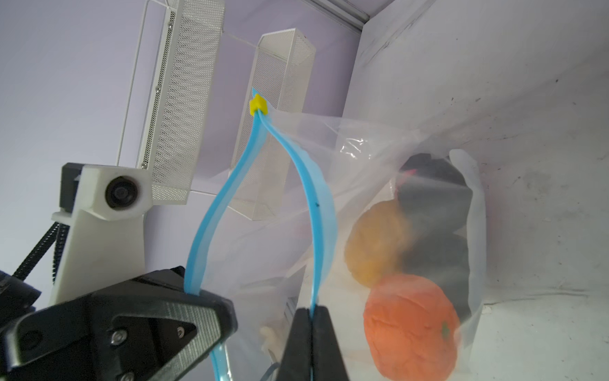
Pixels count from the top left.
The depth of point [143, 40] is 17.4in.
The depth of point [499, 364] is 8.4in.
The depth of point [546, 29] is 8.7in.
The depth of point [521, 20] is 9.6in.
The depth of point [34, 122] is 16.4in.
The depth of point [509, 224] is 8.9in.
